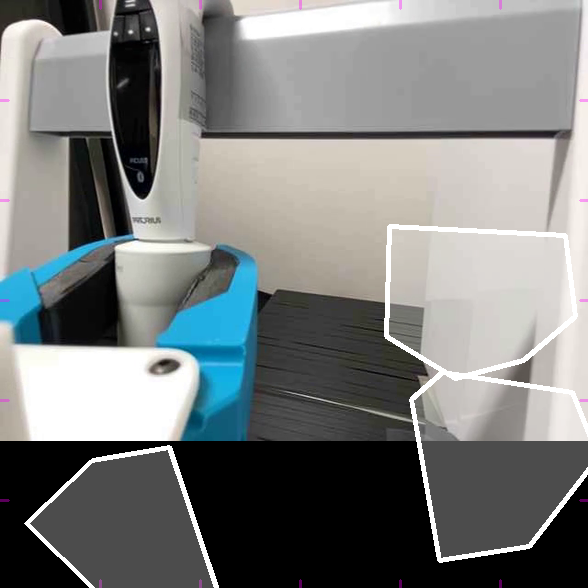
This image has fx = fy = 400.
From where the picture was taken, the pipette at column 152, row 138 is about 4.4 in away.
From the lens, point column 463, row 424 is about 13.2 in away.
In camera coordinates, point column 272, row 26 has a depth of 6.0 in.
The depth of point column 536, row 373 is 5.5 in.
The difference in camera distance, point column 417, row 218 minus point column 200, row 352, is 27.5 in.
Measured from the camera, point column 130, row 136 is 4.5 in away.
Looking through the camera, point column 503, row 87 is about 5.1 in away.
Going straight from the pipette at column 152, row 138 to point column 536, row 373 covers 5.8 in.
